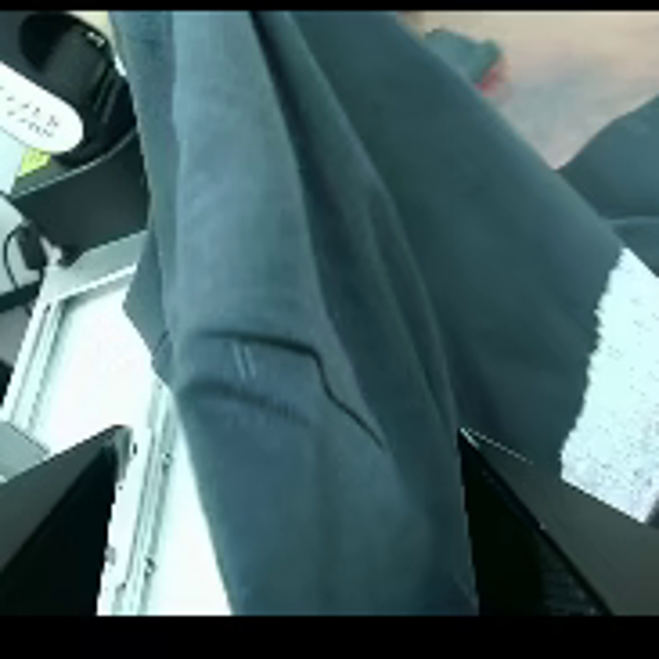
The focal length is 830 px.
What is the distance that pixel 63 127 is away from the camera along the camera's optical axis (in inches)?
23.28

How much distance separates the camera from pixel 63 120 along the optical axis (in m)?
0.59

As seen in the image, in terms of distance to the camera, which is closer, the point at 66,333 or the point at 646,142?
the point at 646,142

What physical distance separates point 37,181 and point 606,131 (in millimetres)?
403

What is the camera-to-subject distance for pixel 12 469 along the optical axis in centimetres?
42.4

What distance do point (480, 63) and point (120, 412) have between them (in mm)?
360

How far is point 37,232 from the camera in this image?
2.186 ft

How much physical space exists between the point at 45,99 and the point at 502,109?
12.55 inches

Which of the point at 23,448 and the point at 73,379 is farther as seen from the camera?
the point at 73,379

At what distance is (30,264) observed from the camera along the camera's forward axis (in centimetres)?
72.6

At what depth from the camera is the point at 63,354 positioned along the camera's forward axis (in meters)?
0.64

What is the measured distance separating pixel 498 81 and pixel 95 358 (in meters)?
0.36

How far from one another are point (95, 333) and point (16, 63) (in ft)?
0.66

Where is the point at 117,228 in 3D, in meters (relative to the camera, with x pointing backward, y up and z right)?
(-0.665, 0.082, -0.172)

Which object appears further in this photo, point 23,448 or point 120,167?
point 120,167

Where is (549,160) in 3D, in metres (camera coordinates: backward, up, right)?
(-0.520, 0.104, 0.135)

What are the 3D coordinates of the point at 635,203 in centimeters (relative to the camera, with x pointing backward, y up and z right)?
(-45.2, 6.7, 16.3)

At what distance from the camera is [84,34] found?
625 millimetres

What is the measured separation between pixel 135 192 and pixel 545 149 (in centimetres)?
30.9

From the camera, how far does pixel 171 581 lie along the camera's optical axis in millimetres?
451

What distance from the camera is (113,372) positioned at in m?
0.59
